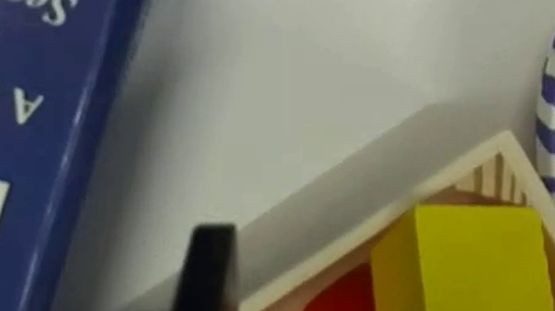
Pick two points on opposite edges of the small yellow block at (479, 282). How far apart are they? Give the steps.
True size ~ 4.2 cm
Edges: (373, 292), (549, 276)
Size in pixels = sqrt((549 - 373)**2 + (292 - 276)**2) = 177 px
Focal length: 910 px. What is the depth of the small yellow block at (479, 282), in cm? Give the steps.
Depth = focal length * true size / size in pixels = 910 * 4.2 / 177 = 21.6 cm
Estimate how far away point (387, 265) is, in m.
0.22
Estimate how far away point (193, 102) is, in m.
0.26
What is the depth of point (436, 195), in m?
0.22
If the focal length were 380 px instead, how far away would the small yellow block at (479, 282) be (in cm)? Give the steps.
Depth = focal length * true size / size in pixels = 380 * 4.2 / 177 = 9.0 cm
